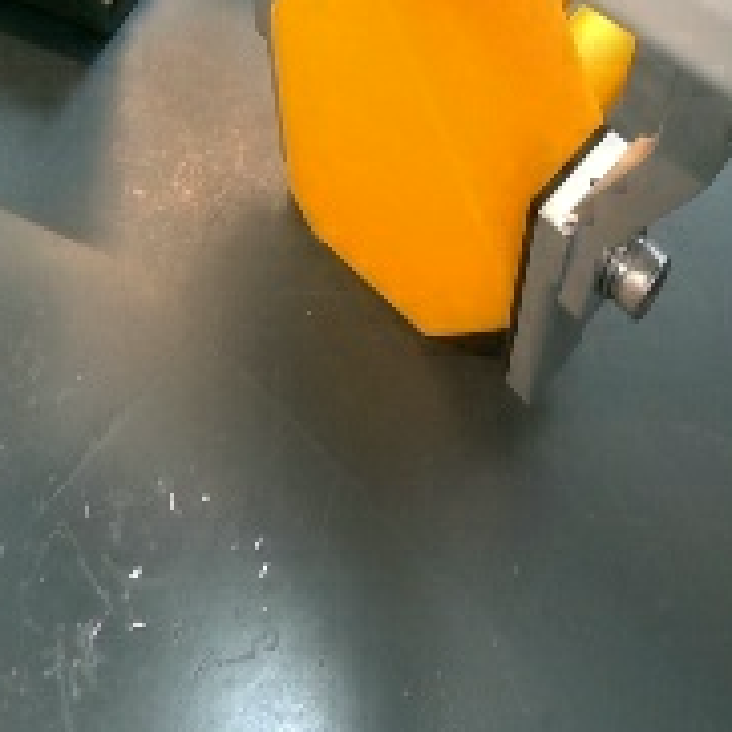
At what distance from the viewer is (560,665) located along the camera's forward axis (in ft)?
0.395

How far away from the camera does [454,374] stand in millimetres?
146

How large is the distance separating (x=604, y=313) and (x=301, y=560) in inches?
3.37

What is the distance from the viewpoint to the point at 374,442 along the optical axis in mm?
139

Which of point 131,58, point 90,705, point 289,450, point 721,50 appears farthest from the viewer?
point 131,58

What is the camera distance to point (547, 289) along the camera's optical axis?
0.384ft

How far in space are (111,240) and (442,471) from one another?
9.3cm

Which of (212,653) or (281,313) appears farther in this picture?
(281,313)

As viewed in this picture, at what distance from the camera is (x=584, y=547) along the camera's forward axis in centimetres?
13.0

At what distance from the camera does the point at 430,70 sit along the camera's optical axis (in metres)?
0.117

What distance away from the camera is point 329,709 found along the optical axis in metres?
0.117

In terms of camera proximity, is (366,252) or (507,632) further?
(366,252)

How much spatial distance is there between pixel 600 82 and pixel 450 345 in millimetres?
62

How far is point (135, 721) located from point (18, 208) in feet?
0.340

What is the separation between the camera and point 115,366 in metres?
0.145

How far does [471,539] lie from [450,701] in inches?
0.96

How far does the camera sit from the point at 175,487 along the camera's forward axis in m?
0.134

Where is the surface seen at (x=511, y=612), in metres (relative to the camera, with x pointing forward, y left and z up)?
(0.124, -0.029, -0.037)

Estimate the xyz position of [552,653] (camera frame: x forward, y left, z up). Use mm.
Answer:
(121, -36, -42)

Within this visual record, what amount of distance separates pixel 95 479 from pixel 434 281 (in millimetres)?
80

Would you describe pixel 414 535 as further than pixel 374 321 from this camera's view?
No

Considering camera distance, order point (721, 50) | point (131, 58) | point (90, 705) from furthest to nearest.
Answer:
point (131, 58)
point (90, 705)
point (721, 50)

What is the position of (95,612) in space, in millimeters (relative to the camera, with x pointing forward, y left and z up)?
(124, 52, -36)
